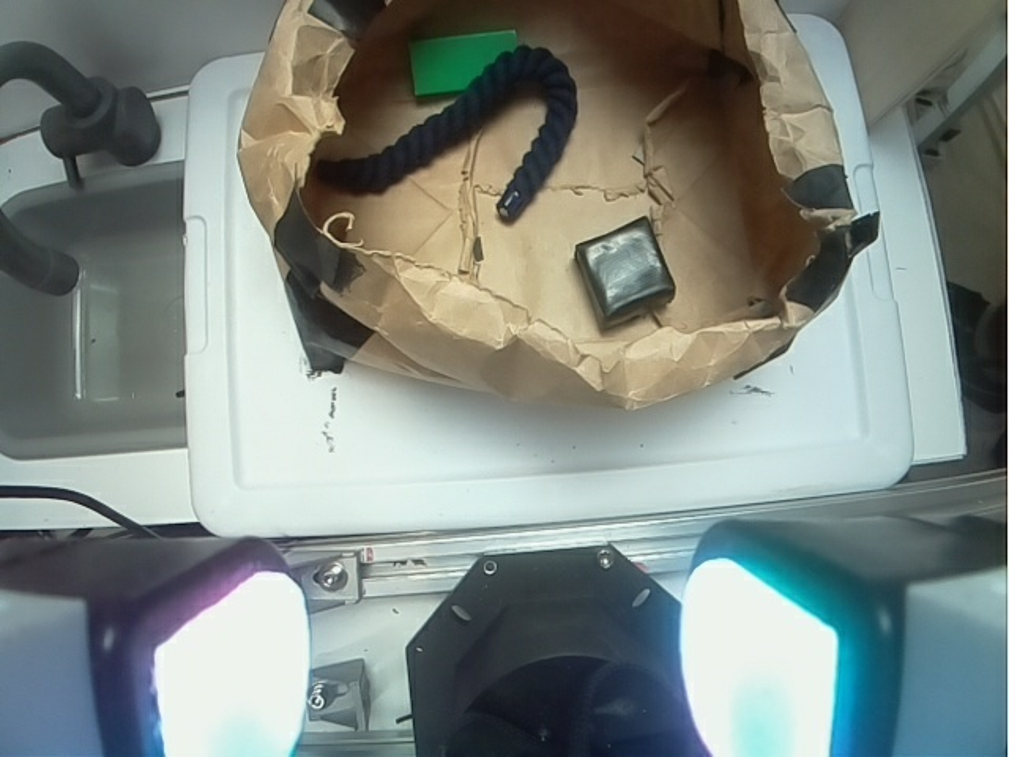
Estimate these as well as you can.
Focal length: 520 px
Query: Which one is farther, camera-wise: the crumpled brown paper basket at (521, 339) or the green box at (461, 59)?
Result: The green box
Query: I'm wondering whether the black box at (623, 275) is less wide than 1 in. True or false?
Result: False
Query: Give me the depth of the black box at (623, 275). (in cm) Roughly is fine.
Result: About 27 cm
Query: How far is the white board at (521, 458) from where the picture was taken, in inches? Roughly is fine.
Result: About 11 in
